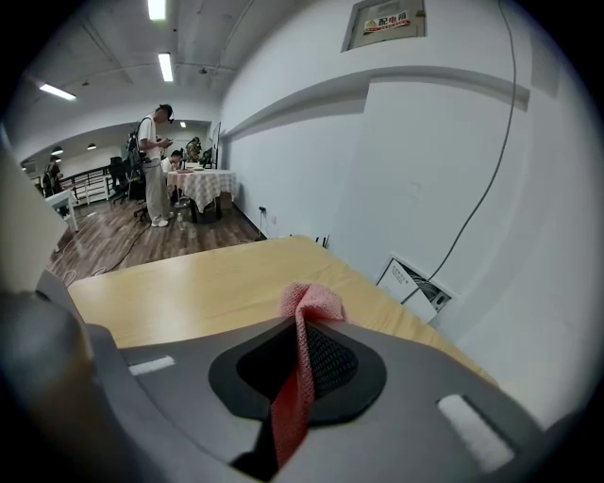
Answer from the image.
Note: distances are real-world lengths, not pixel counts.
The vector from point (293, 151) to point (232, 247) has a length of 43.3in.
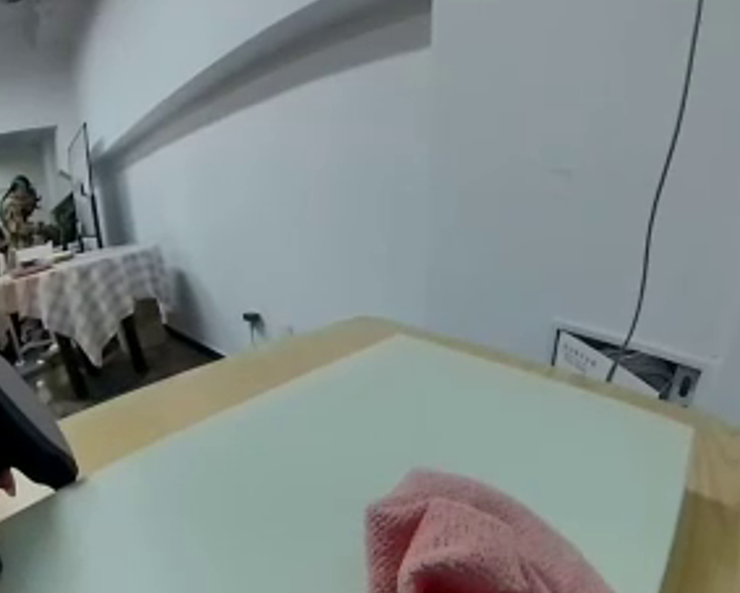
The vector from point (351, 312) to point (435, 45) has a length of 32.4in.
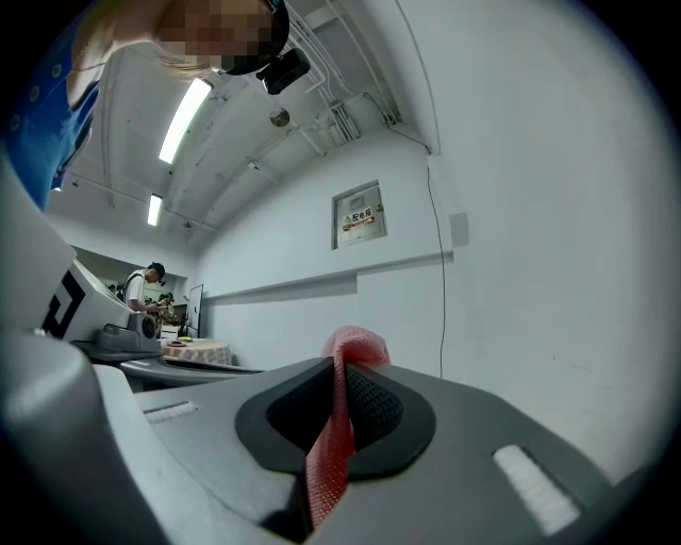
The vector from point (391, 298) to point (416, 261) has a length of 11.6in.
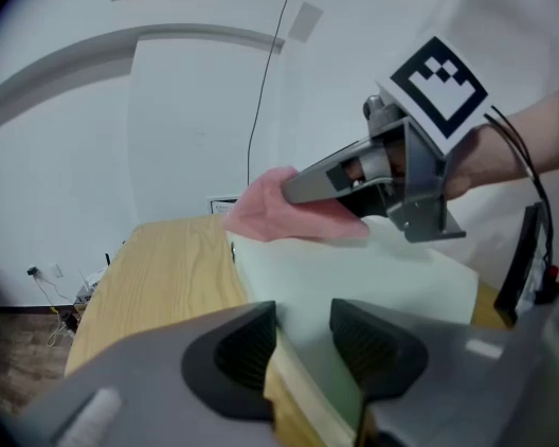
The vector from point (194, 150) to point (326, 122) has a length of 22.0in.
